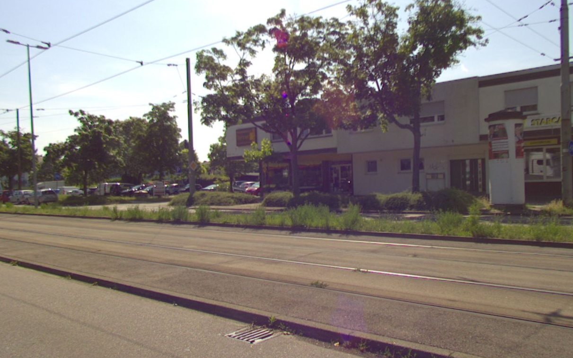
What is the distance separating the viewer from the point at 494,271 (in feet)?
23.6

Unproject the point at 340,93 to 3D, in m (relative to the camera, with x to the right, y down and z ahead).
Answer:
(3.35, -5.11, 29.07)

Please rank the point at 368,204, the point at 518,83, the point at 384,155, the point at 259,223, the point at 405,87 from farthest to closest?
the point at 384,155
the point at 518,83
the point at 368,204
the point at 405,87
the point at 259,223

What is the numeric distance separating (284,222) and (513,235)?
6.59 m

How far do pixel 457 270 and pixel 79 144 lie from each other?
4701cm

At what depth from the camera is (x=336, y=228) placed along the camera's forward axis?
42.7ft

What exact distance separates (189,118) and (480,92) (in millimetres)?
19673

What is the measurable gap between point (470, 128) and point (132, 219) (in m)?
19.4

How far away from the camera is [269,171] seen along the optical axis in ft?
135

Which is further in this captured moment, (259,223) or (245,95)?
(245,95)

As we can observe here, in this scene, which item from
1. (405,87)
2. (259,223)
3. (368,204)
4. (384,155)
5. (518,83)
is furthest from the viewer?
(384,155)

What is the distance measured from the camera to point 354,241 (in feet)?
38.1

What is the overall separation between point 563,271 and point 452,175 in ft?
81.2

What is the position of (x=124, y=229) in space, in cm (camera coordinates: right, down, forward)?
(-596, 180, 1735)

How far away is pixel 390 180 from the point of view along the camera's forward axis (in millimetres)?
33339

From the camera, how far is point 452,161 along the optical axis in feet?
101

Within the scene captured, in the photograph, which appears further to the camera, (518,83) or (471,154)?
(471,154)

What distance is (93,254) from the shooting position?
10979 millimetres

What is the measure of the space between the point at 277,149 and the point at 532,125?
18.7 meters

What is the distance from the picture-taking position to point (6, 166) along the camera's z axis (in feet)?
193

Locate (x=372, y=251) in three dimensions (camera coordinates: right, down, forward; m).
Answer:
(1.77, 1.47, 9.74)

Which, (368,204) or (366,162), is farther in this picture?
(366,162)

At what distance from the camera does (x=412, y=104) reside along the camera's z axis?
72.7ft
